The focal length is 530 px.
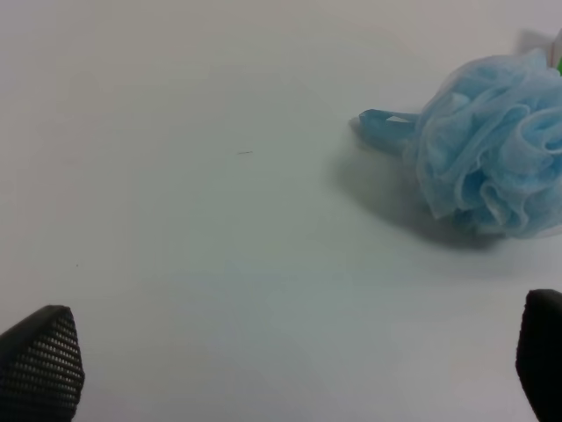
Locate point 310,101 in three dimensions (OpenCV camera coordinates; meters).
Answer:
(0.025, -0.101, 0.491)

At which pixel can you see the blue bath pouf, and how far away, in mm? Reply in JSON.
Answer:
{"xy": [492, 145], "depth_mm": 340}

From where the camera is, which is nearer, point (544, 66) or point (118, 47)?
point (544, 66)

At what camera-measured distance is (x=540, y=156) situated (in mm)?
327

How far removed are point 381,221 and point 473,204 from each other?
0.077 meters

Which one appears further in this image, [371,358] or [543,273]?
[543,273]

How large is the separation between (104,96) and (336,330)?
0.954 feet

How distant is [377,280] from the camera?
39.7cm

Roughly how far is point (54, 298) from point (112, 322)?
4.6 centimetres

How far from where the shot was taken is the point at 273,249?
0.406 meters

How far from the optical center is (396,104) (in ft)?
1.623

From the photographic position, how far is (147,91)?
0.486m

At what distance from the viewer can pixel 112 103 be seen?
47.7cm

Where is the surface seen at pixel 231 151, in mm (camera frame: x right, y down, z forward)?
(-44, -51, 455)

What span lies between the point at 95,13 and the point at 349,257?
1.178 feet

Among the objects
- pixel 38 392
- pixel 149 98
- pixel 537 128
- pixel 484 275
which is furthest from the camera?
pixel 149 98

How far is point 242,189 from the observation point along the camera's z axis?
0.434m

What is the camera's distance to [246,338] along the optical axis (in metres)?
0.368
